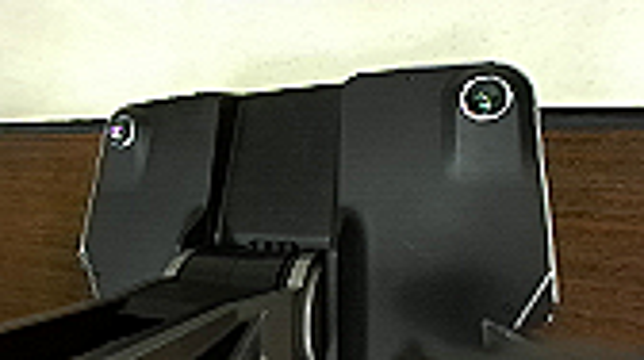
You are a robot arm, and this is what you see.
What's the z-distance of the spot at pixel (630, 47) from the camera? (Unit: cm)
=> 60.9 centimetres
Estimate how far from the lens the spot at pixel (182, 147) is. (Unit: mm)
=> 530 millimetres
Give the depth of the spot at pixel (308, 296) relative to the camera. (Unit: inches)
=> 13.6 inches
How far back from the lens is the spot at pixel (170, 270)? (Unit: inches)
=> 15.3 inches
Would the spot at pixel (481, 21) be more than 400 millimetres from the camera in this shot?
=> Yep
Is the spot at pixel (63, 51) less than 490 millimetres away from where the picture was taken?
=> Nope
